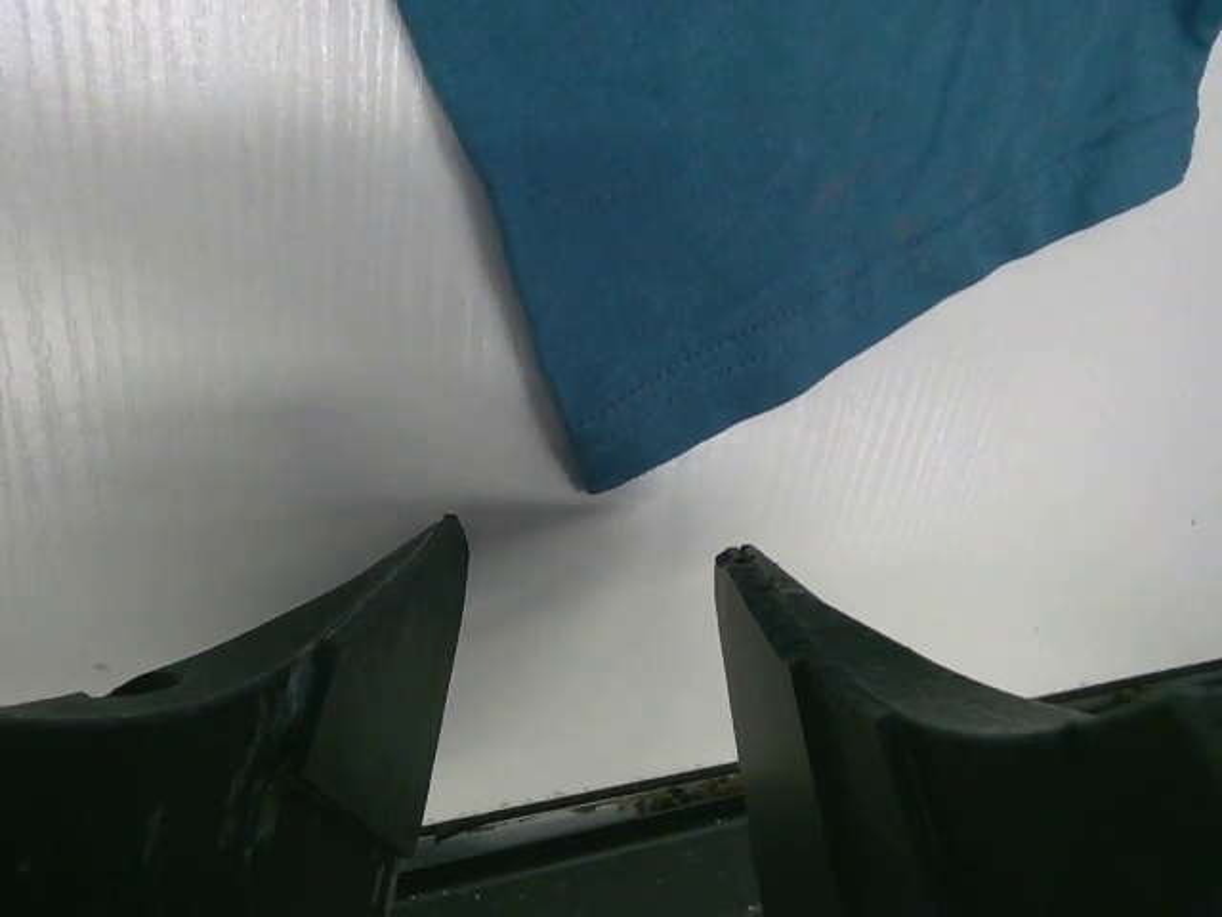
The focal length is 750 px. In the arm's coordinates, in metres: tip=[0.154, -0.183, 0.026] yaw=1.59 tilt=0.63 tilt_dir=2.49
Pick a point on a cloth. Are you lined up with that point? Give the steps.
Cloth: pixel (736, 186)
Going straight down, the gripper lands at: (557, 530)
Error right in the image ~ 0.037 m
Error up in the image ~ 0.069 m
Image right, in the arm's axes = (cos(yaw), sin(yaw)) = (cos(1.59), sin(1.59)) = (-0.019, 1.000)
Image up, in the arm's axes = (-sin(yaw), cos(yaw)) = (-1.000, -0.019)
Move = error right * image right + error up * image up = 0.037 * (-0.019, 1.000) + 0.069 * (-1.000, -0.019) = (-0.070, 0.036) m
New position = tip + move = (0.154, -0.183) + (-0.070, 0.036) = (0.084, -0.147) m
Length of the move = sqrt((-0.070)**2 + 0.036**2) = 0.079 m
Lined up (within 0.02 m)? 0.079 >= 0.02, so no
